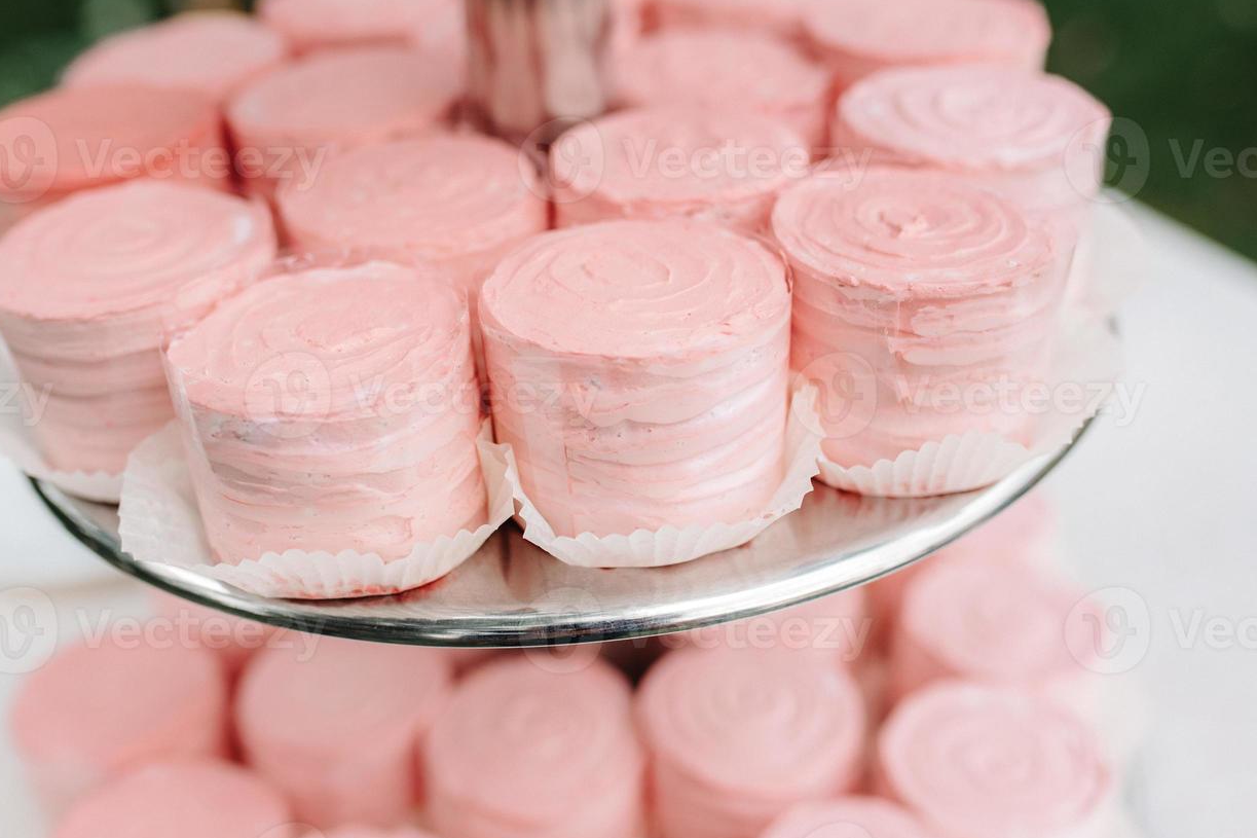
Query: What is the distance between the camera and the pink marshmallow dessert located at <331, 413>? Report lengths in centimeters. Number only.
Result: 34.7
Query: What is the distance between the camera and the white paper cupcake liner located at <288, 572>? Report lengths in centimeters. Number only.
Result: 36.2
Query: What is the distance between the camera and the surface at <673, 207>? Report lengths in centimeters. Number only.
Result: 40.6
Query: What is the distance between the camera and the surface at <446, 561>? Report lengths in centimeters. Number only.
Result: 37.1
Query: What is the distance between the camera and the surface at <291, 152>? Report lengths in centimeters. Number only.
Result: 45.4
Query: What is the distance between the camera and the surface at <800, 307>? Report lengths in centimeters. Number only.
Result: 38.2
